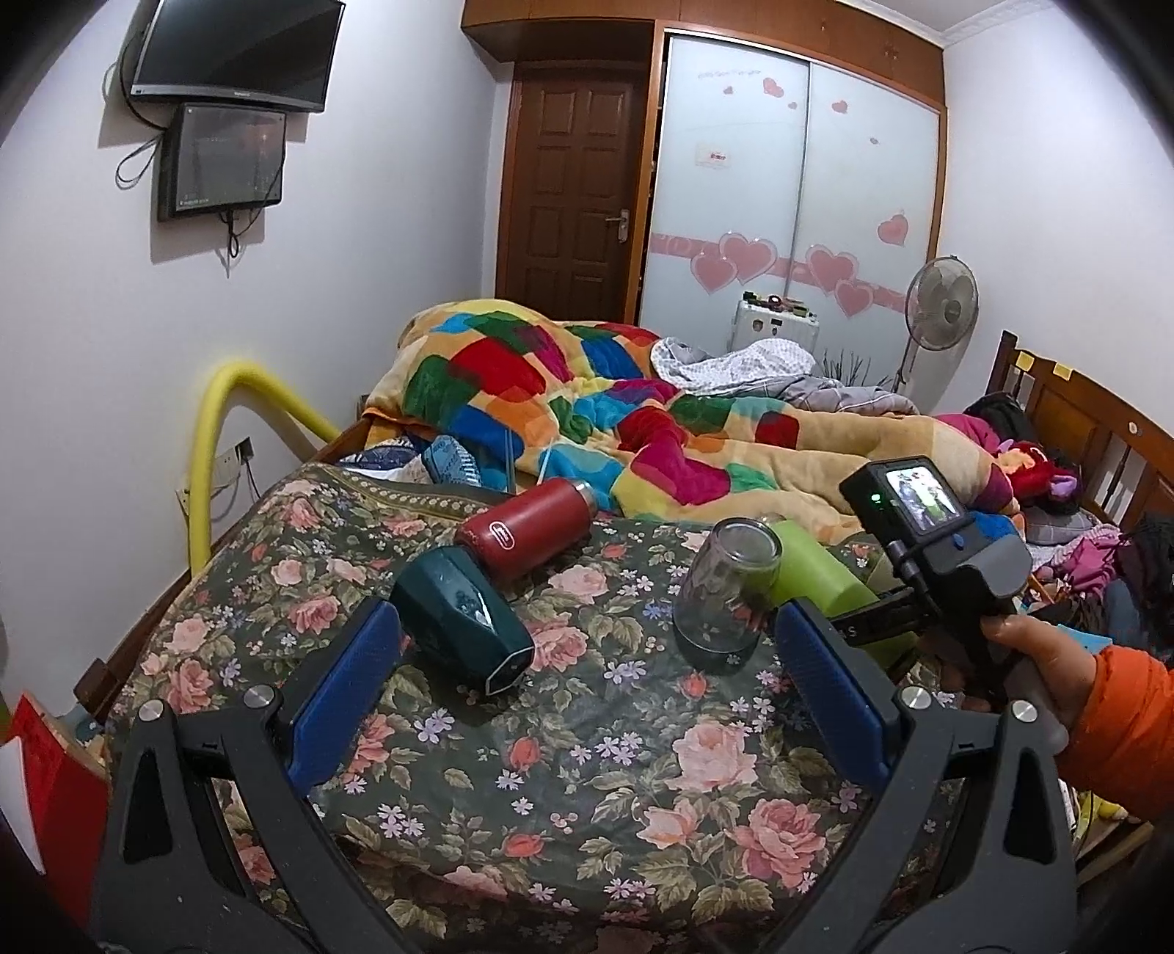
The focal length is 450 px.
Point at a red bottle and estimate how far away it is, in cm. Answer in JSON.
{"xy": [529, 529], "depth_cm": 34.6}
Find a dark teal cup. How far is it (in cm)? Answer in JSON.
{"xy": [463, 624], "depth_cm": 25.2}
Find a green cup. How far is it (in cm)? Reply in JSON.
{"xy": [815, 573], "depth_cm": 30.7}
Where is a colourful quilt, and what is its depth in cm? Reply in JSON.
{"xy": [624, 412], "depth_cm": 84.6}
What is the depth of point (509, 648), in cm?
24.9
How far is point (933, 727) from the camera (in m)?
0.053
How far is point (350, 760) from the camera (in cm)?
21.1
